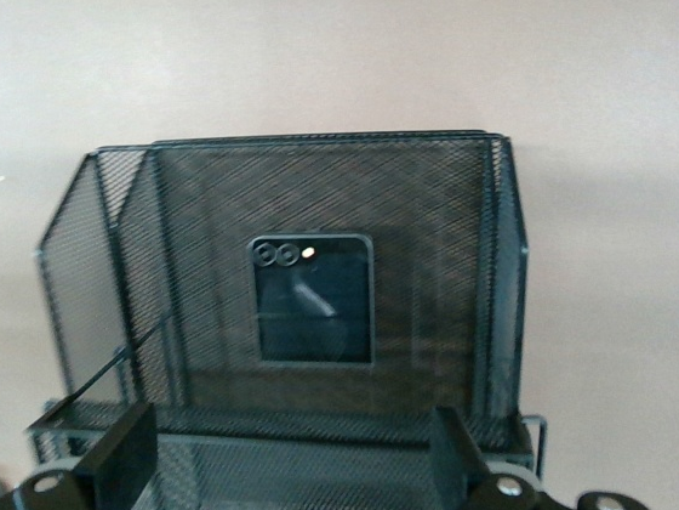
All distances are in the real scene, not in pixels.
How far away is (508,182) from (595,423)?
23.9 centimetres

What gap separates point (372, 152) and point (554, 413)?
0.807 feet

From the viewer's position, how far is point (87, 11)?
0.33 metres

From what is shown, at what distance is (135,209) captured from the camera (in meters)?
0.32

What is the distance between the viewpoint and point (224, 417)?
24.0 centimetres

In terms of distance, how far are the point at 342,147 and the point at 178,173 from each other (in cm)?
12.4

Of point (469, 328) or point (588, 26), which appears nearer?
point (588, 26)

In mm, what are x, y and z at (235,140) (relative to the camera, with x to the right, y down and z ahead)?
(-75, -82, 334)

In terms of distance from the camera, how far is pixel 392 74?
315mm

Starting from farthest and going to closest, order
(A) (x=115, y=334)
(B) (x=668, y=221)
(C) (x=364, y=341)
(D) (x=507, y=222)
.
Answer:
(B) (x=668, y=221) > (A) (x=115, y=334) > (C) (x=364, y=341) > (D) (x=507, y=222)

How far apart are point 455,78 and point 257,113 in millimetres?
138

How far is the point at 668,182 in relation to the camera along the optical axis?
0.31 metres

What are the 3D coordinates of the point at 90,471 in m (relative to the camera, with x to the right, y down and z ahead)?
(-0.061, 0.053, 0.113)

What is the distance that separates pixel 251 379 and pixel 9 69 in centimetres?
30.3

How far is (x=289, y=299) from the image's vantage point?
276mm

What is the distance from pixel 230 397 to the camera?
1.295 ft

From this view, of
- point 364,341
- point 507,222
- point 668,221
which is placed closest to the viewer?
point 507,222

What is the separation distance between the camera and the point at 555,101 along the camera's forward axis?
0.31 m

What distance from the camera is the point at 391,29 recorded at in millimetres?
307

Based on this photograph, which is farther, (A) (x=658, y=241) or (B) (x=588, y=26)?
(A) (x=658, y=241)

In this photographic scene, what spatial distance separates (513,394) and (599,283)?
0.15m

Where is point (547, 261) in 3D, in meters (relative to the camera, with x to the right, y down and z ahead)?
(0.148, 0.005, 0.337)

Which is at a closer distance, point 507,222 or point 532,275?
point 507,222
